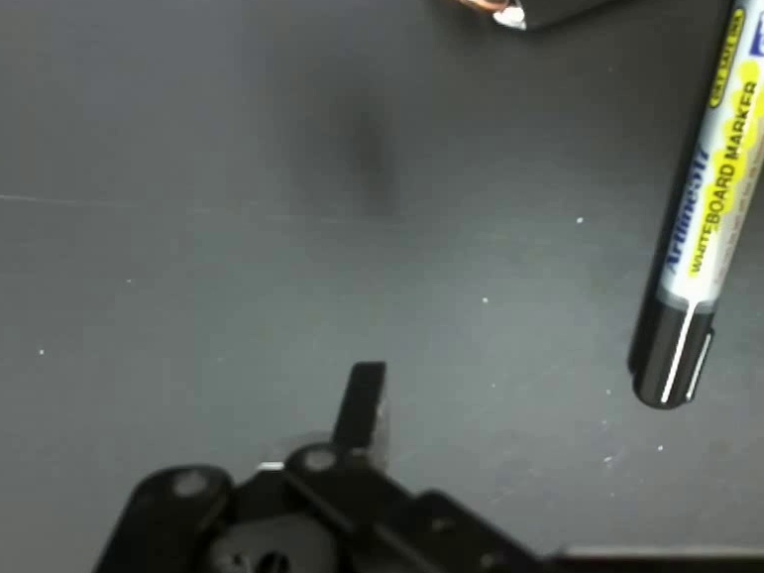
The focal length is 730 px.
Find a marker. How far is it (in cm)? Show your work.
Pixel: (731, 163)
Opposite edges: (685, 170), (753, 191)
Span in the image = √((753 - 685)² + (191 - 170)²) = 71 px
Real span ≈ 1.9 cm
Distance from the camera = focal length × real span / span in the image = 730 × 1.9 / 71 = 19.5 cm
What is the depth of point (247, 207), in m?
0.222
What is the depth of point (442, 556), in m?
0.086
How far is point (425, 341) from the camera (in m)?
0.239
